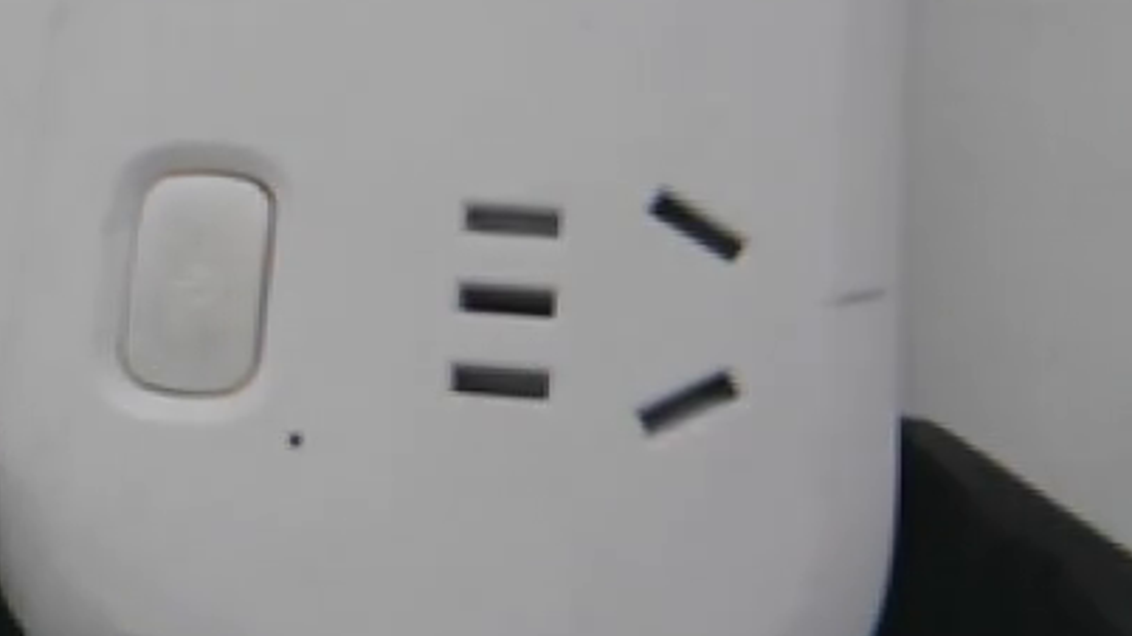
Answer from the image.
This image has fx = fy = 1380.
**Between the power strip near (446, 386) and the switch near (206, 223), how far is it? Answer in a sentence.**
They're about 23 millimetres apart.

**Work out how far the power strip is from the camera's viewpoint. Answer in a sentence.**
It's 105 millimetres away.

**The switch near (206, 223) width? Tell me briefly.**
About 11 millimetres, judging by the image.

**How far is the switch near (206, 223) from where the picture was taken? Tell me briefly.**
About 110 millimetres from the camera.

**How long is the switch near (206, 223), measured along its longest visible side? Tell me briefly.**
Roughly 17 millimetres at its longest.

